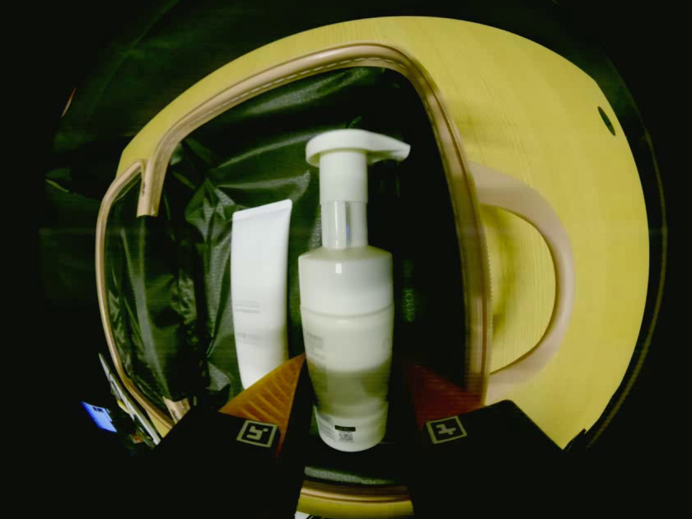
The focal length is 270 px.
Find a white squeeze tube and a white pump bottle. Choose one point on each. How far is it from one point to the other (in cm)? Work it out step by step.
White squeeze tube: at (262, 222), depth ≈ 20.7 cm
White pump bottle: at (346, 269), depth ≈ 9.2 cm
Offset in the image plane ≈ 7.7 cm
Depth offset = 20.7 - 9.2 = 11.5 cm
Total distance = √(offset in the image plane² + depth offset²) = √(7.7² + 11.5²) = 13.8 cm
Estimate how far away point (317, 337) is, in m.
0.101
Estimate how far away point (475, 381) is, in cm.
9.6
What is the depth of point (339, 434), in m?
0.107
